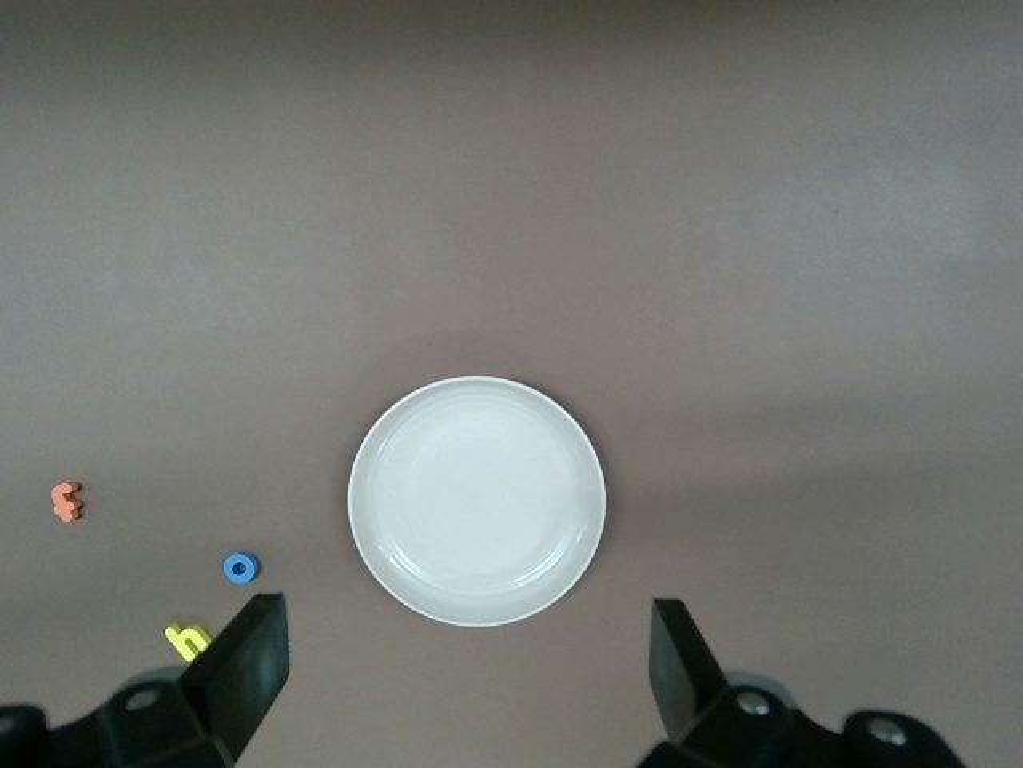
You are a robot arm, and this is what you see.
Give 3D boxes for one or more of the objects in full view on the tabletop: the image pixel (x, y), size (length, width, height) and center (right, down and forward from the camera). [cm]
white plate: [478, 501]; [19.5, 19.4, 1.7]; [-2.7, 9.3, 49.1] cm

